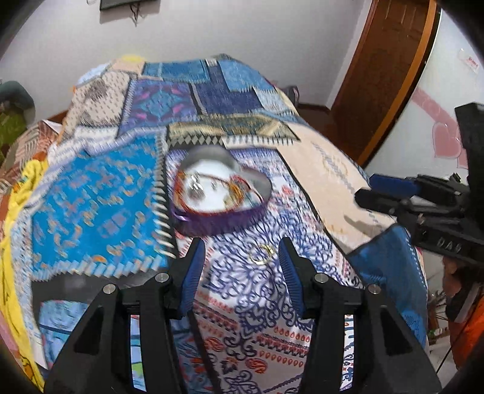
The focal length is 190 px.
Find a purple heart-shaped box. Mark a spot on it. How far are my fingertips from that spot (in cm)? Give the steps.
Where the fingertips would meet: pixel (242, 243), depth ≈ 13.1 cm
Purple heart-shaped box: pixel (223, 219), depth ≈ 15.8 cm
Forward = object depth - fingertip depth = 15.8 - 13.1 = 2.7 cm
Right of the fingertips ≈ -1.6 cm
Down from the fingertips ≈ -1.4 cm
Distance = sqrt(forward^2 + right^2 + down^2) = sqrt(2.7^2 + (-1.6)^2 + (-1.4)^2) = 3.4 cm
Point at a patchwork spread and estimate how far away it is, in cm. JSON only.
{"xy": [99, 197], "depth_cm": 17.2}
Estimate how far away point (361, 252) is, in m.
0.184
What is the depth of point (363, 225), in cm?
22.0
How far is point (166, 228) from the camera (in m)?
0.166
